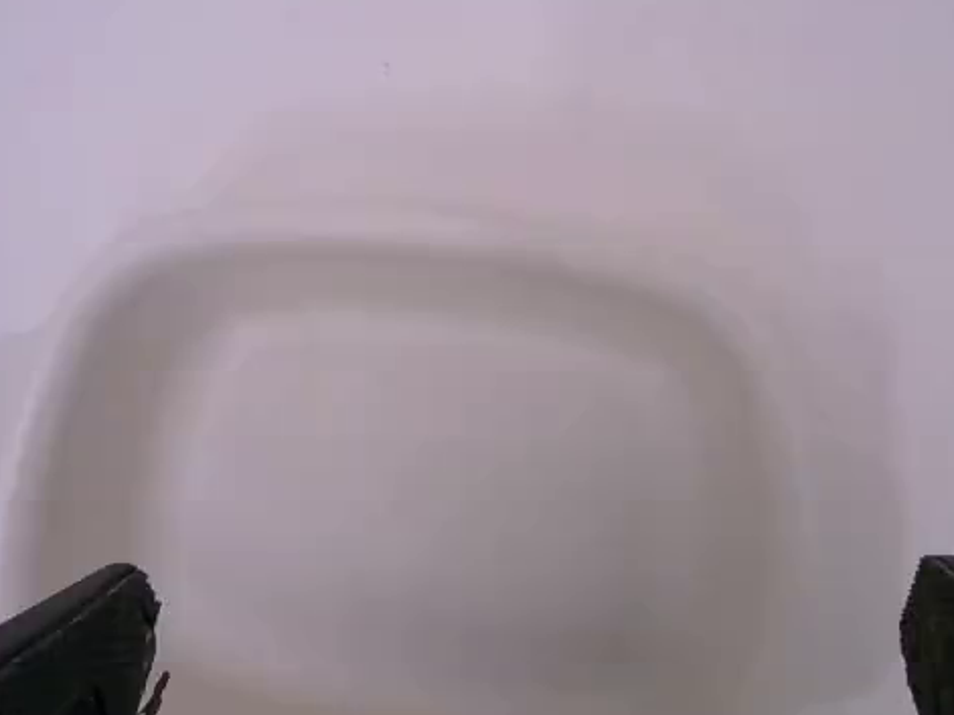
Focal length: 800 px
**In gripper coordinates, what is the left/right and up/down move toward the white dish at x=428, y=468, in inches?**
1.2 inches to the left and 2.6 inches down

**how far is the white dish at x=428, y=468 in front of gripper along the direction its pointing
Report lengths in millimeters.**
approximately 114 millimeters

